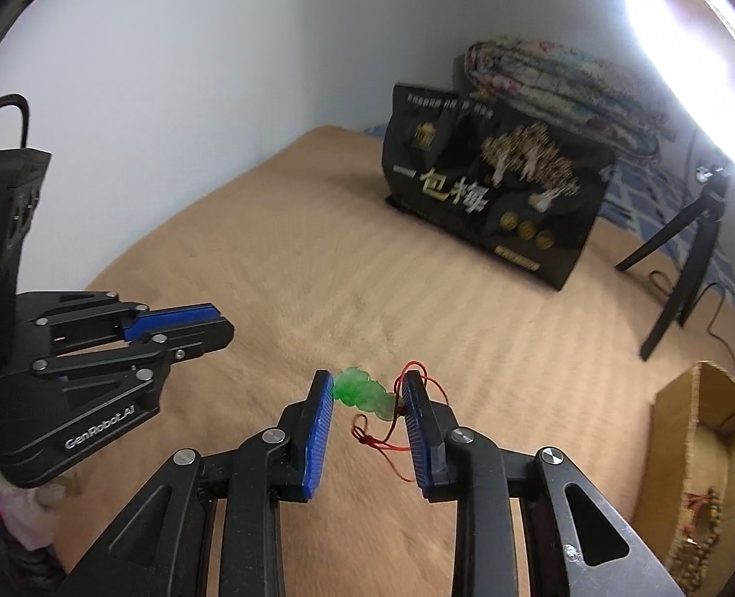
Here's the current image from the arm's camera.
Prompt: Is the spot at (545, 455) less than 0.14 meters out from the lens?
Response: yes

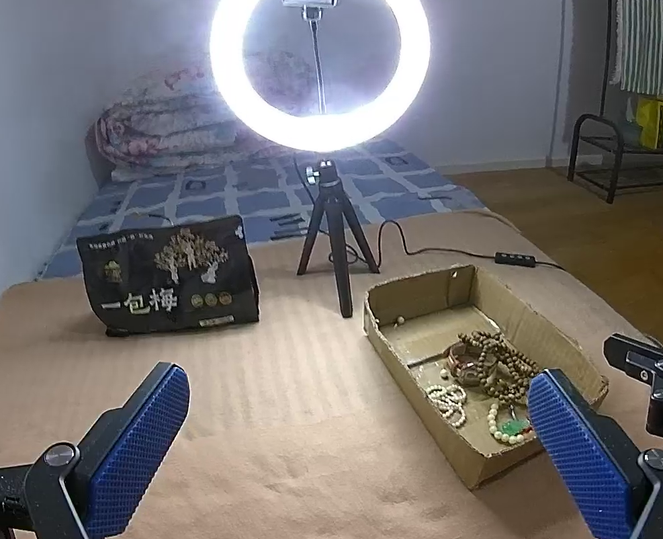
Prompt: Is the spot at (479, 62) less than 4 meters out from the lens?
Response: yes

